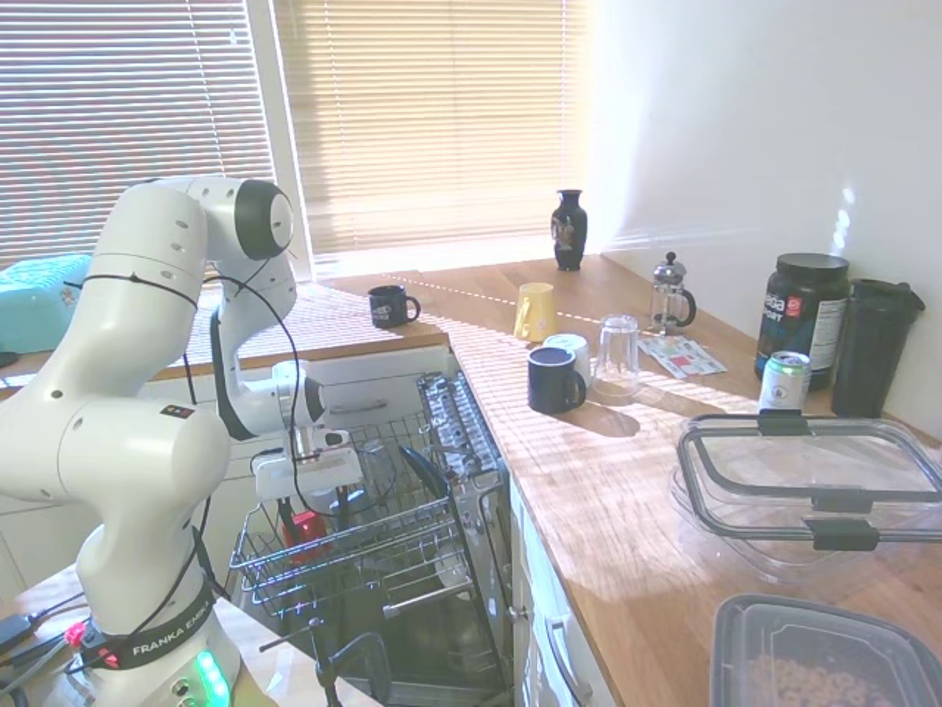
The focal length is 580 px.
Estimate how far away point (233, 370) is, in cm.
95.0
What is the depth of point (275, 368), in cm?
110.0
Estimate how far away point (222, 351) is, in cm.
92.1
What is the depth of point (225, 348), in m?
0.918
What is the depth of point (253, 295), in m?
0.859
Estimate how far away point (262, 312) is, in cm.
88.1
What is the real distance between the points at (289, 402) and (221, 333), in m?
0.171
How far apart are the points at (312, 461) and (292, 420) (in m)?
0.139
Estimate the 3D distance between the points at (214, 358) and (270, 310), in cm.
13.6
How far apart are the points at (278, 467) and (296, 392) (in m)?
0.190
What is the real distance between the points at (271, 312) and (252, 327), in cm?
4.1
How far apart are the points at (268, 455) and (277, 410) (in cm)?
16.4
